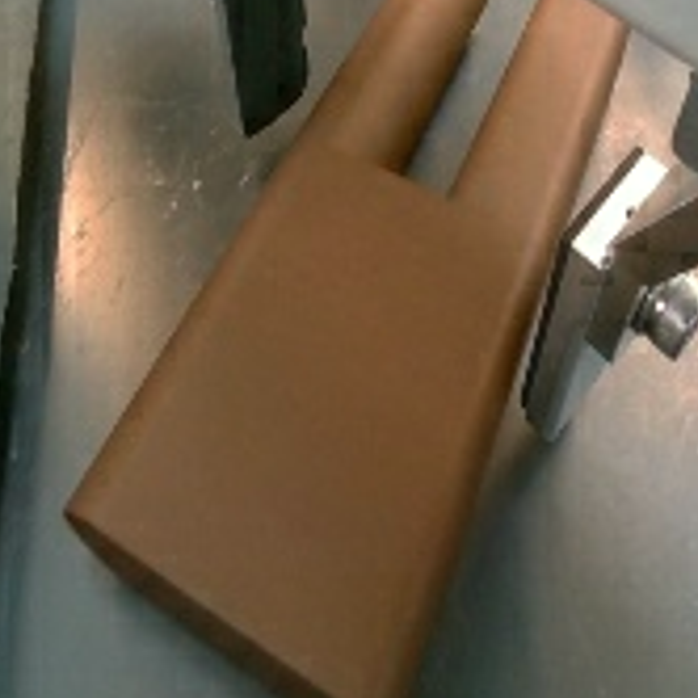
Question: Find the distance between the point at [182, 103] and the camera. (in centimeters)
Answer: 18.6cm

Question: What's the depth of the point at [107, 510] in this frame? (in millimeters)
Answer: 106mm

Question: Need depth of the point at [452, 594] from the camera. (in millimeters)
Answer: 122mm

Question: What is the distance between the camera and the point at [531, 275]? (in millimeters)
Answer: 126mm

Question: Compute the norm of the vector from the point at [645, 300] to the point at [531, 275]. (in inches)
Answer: 0.9in

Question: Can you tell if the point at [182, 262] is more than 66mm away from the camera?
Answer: yes

